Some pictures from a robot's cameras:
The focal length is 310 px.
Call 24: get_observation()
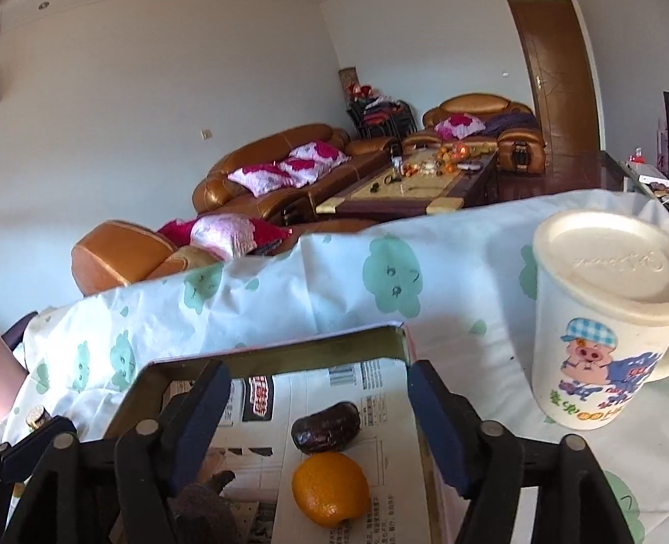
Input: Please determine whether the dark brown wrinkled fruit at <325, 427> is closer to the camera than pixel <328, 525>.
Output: no
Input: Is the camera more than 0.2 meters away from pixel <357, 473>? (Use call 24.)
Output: no
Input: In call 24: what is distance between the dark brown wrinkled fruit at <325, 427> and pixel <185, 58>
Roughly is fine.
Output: 3.3 meters
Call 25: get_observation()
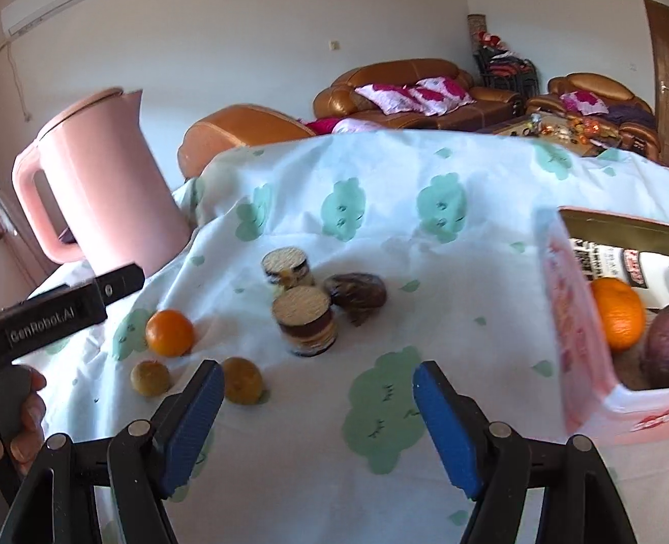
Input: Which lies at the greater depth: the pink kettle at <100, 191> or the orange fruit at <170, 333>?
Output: the pink kettle
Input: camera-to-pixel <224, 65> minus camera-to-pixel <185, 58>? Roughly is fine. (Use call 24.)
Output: 0.4 meters
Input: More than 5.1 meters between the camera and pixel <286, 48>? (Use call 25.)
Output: no
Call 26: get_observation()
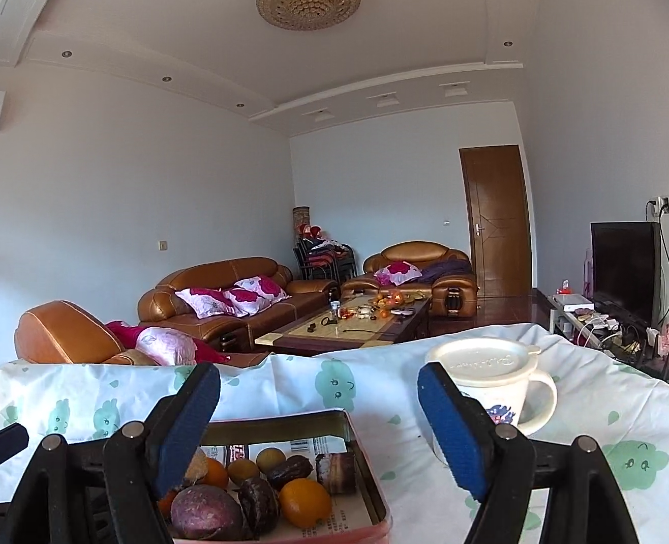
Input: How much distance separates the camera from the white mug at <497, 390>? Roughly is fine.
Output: 0.2 meters
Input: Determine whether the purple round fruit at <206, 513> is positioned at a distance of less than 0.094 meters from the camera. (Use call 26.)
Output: no
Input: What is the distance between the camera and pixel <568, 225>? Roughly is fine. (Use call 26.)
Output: 2.6 meters
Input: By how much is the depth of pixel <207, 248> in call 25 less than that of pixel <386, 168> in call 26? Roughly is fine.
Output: 4.1 meters
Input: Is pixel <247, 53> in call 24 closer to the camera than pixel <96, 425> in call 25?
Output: no
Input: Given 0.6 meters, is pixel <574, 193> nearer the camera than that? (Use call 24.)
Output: yes
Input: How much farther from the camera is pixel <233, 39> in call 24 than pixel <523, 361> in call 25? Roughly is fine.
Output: 2.4 meters
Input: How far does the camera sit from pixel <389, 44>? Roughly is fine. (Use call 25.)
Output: 2.5 meters
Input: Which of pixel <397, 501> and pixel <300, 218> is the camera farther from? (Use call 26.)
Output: pixel <300, 218>
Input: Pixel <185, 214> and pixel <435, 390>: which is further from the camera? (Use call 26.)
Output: pixel <185, 214>
